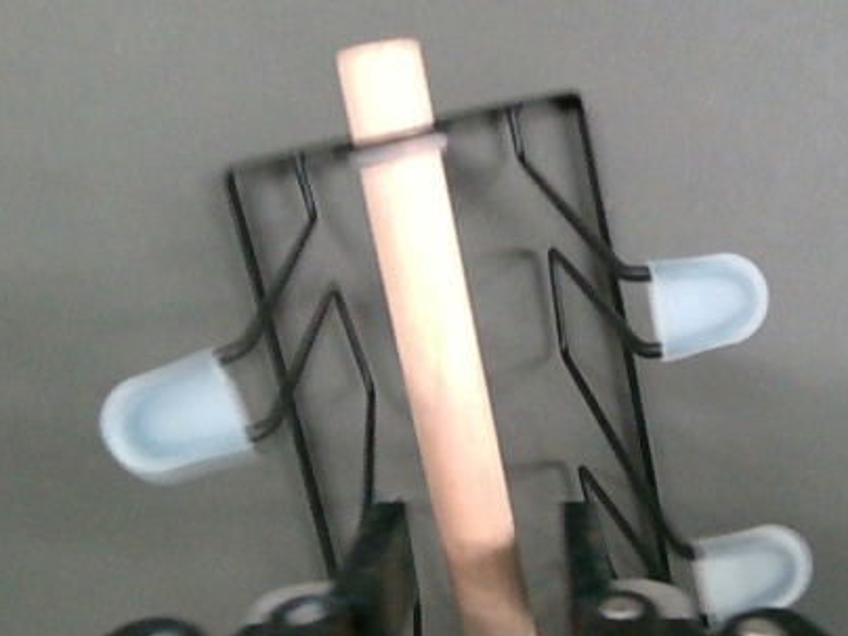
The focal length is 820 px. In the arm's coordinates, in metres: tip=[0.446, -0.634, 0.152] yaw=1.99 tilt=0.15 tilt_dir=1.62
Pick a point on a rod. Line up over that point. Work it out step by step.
Rod: at (481, 574)
Going straight down, the gripper lands at: (486, 585)
Offset right in the image ≈ -0.002 m
Offset up in the image ≈ 0.008 m
Image right, in the arm's axes = (cos(yaw), sin(yaw)) = (cos(1.99), sin(1.99)) = (-0.407, 0.913)
Image up, in the arm's axes = (-sin(yaw), cos(yaw)) = (-0.913, -0.407)
Move = offset right * image right + offset up * image up = -0.002 * (-0.407, 0.913) + 0.008 * (-0.913, -0.407) = (-0.006, -0.005) m
Goal = tip + move = (0.446, -0.634) + (-0.006, -0.005) = (0.440, -0.639) m
Distance to move = sqrt((-0.006)^2 + (-0.005)^2) = 0.008 m
Lined up already (within 0.02 m)? 0.008 < 0.02, so yes
